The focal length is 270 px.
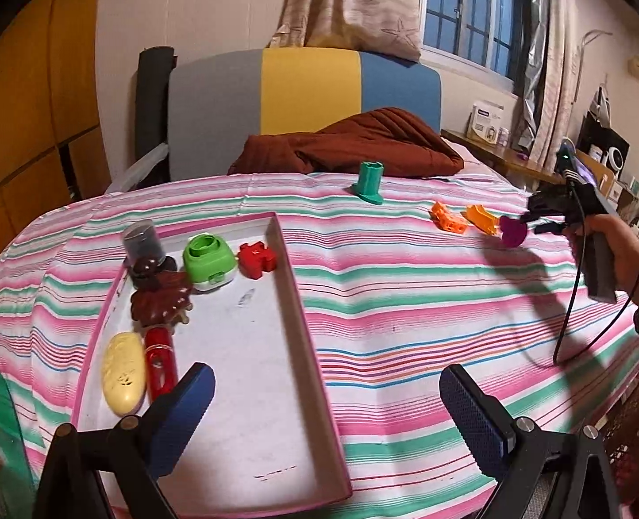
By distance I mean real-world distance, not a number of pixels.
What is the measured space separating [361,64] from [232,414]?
116.7cm

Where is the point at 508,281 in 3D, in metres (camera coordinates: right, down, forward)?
(0.249, 0.024, 0.296)

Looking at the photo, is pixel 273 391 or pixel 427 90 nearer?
pixel 273 391

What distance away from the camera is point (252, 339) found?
0.212 m

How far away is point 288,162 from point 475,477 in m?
0.570

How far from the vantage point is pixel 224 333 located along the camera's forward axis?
8.49 inches

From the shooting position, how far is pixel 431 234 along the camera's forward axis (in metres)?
0.370

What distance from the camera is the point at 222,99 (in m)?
0.859

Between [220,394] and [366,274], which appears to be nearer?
[220,394]

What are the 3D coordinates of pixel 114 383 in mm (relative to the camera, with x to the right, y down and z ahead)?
(-150, 84, 139)

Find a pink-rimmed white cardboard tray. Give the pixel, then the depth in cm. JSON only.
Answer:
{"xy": [284, 258], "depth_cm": 26.6}

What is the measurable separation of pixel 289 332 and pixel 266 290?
0.057 m

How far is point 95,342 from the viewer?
0.560ft

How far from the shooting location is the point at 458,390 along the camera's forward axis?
0.084 m

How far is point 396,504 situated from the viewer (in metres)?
0.116

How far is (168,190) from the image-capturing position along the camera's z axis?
0.472 meters

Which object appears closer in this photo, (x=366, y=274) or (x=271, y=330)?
(x=271, y=330)

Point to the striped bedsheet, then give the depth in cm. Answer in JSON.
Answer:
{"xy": [418, 294], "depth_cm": 26.4}

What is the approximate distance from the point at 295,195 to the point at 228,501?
0.413 meters
